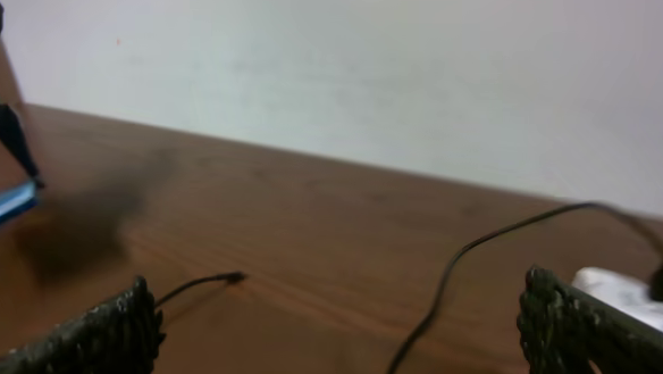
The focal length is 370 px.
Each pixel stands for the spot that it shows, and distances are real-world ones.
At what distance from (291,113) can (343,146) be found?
10.9cm

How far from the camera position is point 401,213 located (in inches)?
19.42

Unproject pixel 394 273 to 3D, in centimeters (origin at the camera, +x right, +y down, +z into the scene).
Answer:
(6.7, 9.1, 39.1)

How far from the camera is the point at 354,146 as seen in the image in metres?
0.637

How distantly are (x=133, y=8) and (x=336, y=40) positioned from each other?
393mm

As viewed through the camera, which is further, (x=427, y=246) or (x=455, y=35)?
(x=455, y=35)

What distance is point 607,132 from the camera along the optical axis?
506mm

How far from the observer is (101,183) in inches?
22.05

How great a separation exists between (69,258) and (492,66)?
58.5 cm

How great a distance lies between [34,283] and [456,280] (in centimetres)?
43.1

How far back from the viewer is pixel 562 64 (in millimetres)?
489

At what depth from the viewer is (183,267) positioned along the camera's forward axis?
39.5 centimetres

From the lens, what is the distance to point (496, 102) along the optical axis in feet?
1.759

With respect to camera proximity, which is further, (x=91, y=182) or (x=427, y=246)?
(x=91, y=182)

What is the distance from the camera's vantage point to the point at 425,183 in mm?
570

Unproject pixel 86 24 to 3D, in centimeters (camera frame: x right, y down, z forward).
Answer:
(-48.1, -31.9, 71.2)
